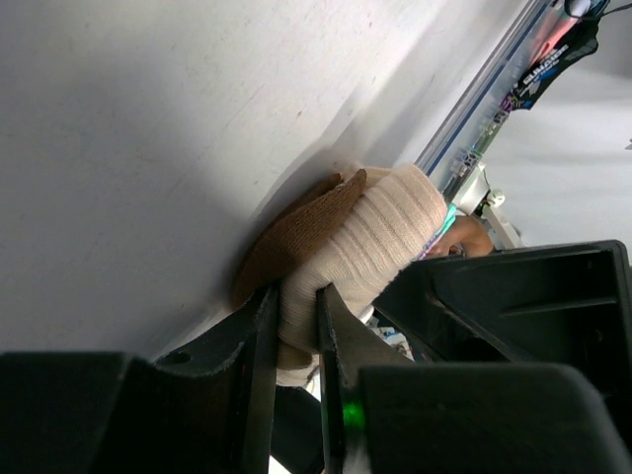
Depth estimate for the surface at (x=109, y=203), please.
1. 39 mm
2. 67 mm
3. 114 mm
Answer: 2.
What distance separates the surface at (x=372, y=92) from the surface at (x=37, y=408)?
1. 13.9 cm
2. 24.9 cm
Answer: 1.
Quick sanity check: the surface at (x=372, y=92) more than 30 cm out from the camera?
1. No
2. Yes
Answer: 1.
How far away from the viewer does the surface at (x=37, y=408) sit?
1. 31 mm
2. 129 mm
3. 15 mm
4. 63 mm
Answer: 1.
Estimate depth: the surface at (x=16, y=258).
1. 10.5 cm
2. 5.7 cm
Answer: 2.
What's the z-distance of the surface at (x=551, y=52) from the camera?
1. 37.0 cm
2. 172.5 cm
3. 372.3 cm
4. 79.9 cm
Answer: 4.
